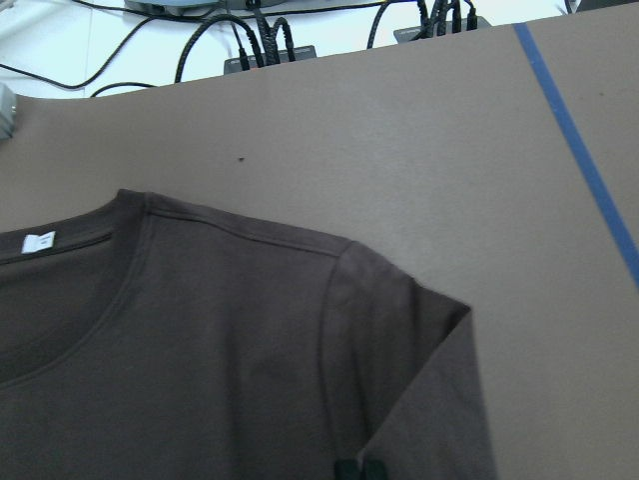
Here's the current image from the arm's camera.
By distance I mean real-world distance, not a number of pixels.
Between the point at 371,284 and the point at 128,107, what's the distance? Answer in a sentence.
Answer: The 3D distance between the point at 371,284 and the point at 128,107 comes to 22.2 cm.
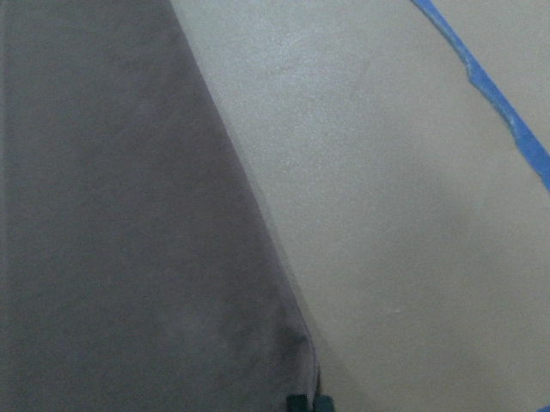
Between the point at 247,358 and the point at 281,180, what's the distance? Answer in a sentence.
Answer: The 3D distance between the point at 247,358 and the point at 281,180 comes to 8.3 cm.
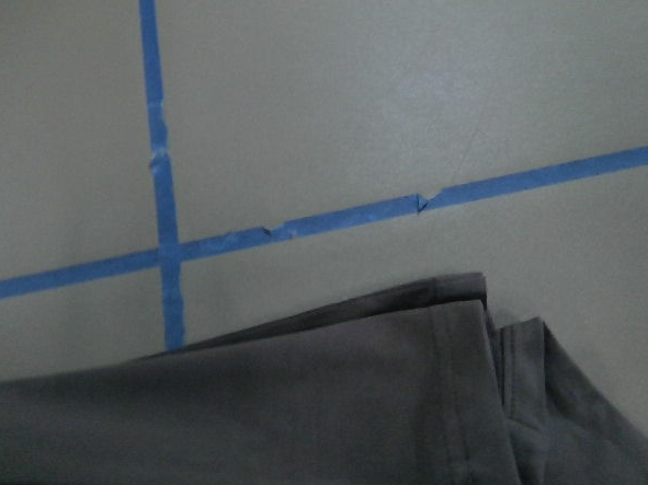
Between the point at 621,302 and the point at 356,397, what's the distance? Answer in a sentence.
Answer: The 3D distance between the point at 621,302 and the point at 356,397 comes to 12.4 cm.
